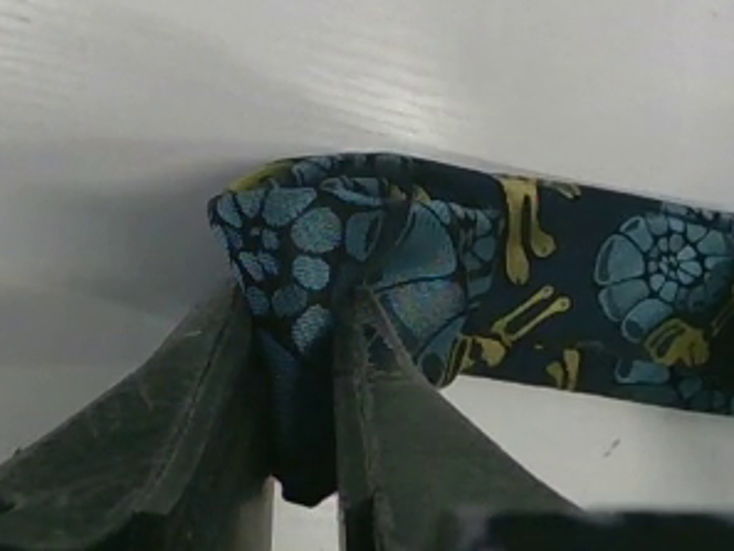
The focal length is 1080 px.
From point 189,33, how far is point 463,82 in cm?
6.1

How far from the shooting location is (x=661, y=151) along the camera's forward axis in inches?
9.90

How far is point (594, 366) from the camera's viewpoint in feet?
0.787

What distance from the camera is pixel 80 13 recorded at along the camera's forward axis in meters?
0.174

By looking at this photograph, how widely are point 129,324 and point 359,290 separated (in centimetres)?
6.3

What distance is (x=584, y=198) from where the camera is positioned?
227 millimetres

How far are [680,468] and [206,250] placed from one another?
142 mm

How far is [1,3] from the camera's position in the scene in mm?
167

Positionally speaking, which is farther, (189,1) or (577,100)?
(577,100)

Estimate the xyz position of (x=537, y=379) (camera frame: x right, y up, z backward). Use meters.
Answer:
(0.037, -0.022, -0.236)

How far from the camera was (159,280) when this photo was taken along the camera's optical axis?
0.623 feet

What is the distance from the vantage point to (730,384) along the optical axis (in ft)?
0.857

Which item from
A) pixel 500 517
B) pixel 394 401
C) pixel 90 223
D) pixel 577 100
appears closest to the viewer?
pixel 500 517

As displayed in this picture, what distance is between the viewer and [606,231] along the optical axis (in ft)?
0.756

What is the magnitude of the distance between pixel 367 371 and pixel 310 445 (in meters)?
0.032

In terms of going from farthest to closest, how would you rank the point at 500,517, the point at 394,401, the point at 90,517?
1. the point at 394,401
2. the point at 90,517
3. the point at 500,517

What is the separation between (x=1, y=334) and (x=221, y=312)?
6.4 centimetres

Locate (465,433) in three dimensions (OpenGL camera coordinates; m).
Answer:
(0.008, -0.013, -0.093)

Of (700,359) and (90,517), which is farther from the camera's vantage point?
(700,359)

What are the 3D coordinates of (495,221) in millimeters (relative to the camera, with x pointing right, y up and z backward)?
(25, 11, -212)

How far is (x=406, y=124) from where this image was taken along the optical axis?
0.697 feet

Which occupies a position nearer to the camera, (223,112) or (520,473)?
(520,473)

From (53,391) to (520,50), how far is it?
0.383 ft
